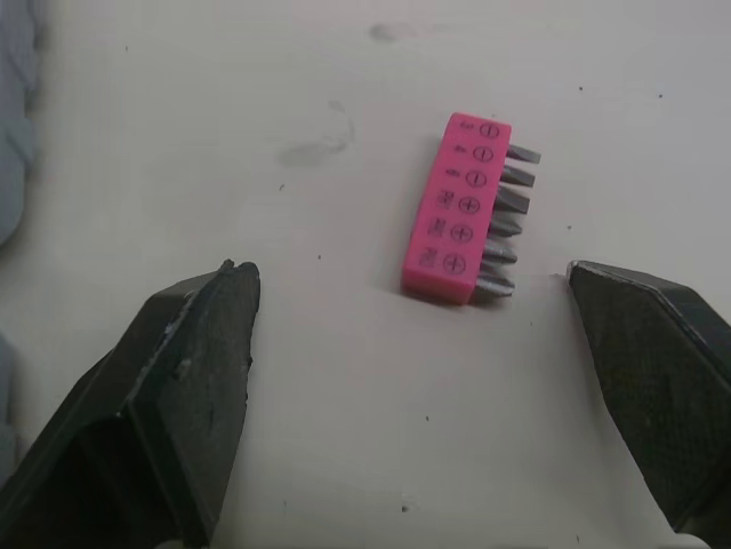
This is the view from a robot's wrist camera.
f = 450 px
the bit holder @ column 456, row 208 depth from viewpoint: 0.100 meters.
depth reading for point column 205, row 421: 0.065 meters.
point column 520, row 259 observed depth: 0.106 meters.
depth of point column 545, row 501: 0.083 meters.
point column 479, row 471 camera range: 0.086 meters.
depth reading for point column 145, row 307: 0.069 meters.
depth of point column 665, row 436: 0.068 meters.
